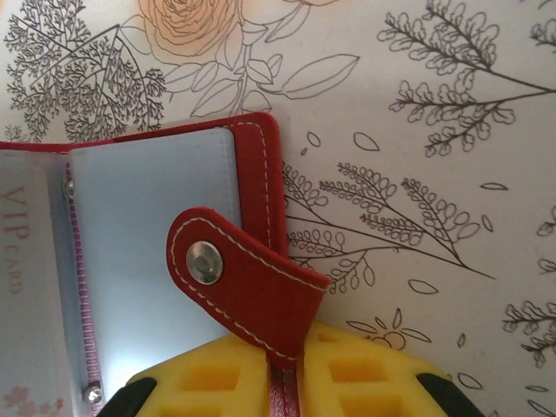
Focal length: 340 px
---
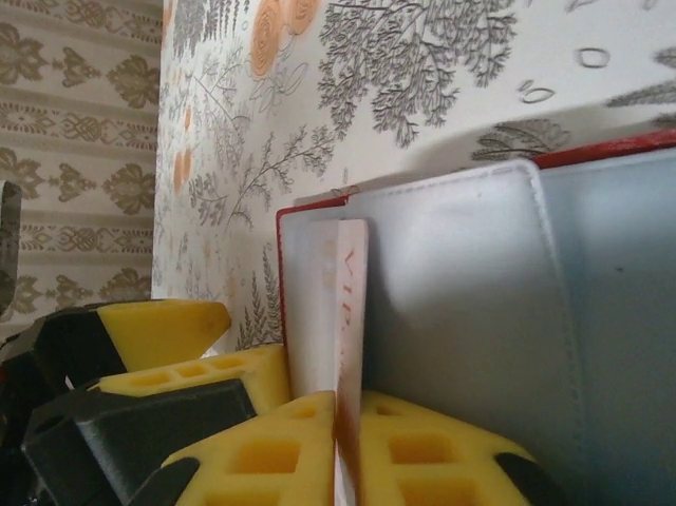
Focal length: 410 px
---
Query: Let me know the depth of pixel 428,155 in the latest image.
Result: 9.9 centimeters
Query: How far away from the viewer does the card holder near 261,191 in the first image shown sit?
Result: 8.7 centimeters
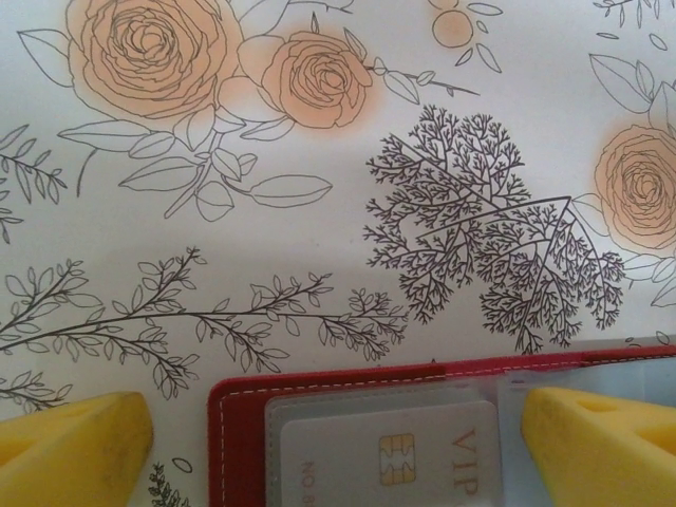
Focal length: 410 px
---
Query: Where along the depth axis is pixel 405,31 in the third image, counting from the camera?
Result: 11.4 centimeters
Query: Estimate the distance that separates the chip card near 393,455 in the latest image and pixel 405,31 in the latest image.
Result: 11.2 centimeters
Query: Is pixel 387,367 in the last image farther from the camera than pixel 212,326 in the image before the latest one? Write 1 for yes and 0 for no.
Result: 0
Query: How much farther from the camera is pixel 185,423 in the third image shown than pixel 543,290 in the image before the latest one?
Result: 2.9 centimeters
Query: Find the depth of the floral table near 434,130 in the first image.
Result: 7.6 centimeters
